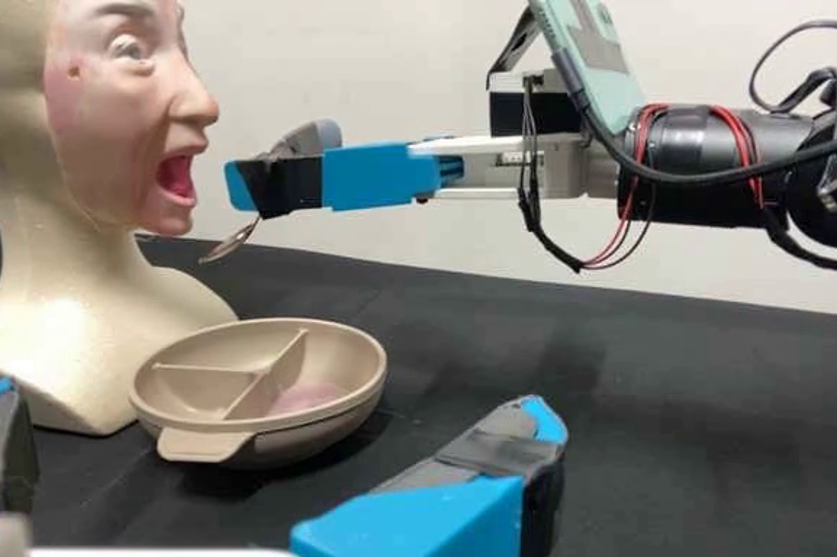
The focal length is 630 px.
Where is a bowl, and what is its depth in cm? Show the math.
Location: (299, 421)
Edges: (131, 393), (380, 393)
Apparent size = 380 - 131 = 249 px
Real size ≈ 16.7 cm
Depth = focal length × real size / apparent size = 630 × 16.7 / 249 = 42.3 cm
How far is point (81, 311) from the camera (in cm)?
48.8
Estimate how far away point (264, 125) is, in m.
0.821
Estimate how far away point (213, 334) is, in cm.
52.5
